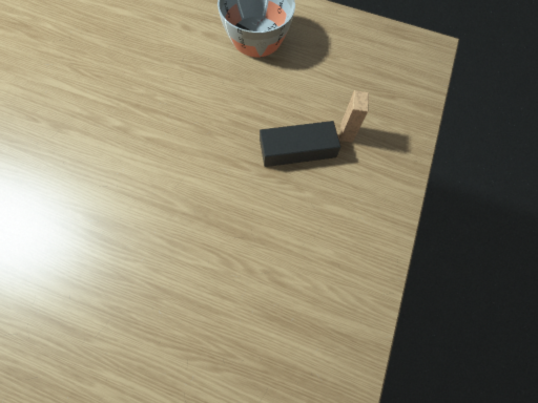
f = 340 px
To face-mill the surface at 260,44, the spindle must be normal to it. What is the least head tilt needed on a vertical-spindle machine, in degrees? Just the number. 75
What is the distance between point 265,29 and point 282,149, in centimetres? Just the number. 22
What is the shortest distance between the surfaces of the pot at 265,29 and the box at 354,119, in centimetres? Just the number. 14
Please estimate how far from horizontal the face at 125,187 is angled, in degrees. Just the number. 0
